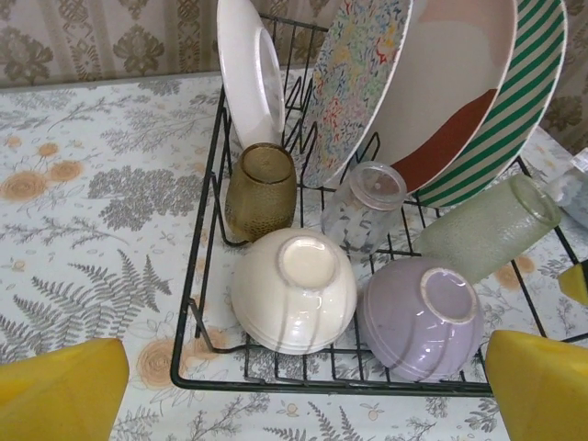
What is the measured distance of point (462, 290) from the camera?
307 millimetres

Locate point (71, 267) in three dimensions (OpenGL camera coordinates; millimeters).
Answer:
(-210, -43, -329)

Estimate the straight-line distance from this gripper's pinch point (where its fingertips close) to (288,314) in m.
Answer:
0.183

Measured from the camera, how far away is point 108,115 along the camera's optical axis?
451 mm

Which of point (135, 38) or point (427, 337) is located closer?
point (427, 337)

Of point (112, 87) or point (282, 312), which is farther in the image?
point (112, 87)

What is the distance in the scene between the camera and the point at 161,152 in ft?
1.424

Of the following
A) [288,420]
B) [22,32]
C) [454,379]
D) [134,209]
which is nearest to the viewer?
[288,420]

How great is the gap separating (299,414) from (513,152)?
11.57 inches

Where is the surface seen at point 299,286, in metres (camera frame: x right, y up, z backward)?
(0.001, -0.050, -0.273)

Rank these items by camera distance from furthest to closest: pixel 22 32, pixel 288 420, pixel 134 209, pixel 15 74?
pixel 15 74, pixel 22 32, pixel 134 209, pixel 288 420

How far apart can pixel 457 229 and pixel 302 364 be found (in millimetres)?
196

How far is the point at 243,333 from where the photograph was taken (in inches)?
13.06

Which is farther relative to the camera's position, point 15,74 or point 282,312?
point 15,74

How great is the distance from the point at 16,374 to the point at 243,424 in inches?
9.99

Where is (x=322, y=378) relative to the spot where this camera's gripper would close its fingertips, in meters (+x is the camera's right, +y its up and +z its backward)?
(0.022, -0.109, -0.230)

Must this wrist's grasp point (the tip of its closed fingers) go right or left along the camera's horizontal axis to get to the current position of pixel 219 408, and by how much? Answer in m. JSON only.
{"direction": "left", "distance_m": 0.066}

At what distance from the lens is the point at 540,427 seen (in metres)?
0.074

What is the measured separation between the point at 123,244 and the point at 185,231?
0.200ft

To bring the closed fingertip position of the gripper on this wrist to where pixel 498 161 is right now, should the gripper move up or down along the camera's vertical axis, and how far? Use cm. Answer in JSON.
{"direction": "up", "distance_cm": 8.9}

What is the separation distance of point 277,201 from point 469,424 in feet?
0.895

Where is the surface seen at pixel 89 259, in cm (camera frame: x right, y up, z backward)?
(-19.7, -3.7, -33.7)

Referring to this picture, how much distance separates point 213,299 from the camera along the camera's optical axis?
1.127 ft

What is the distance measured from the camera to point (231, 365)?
0.313 metres

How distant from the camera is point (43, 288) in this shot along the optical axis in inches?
12.33

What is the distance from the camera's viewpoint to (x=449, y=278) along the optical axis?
311mm

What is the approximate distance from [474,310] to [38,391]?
12.26 inches
